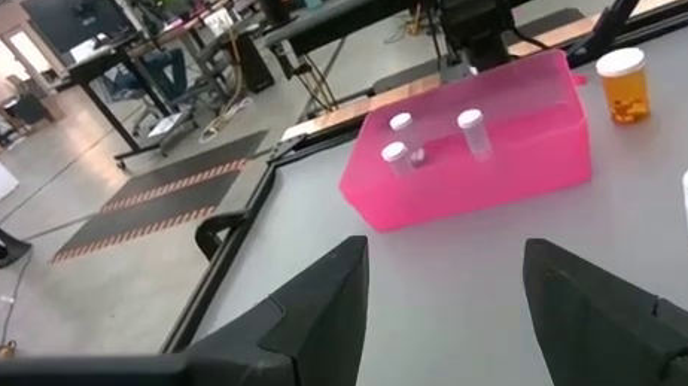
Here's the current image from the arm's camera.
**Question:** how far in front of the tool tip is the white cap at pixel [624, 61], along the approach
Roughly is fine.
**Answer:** Roughly 39 cm.

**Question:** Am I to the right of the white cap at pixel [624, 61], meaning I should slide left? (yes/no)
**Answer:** no

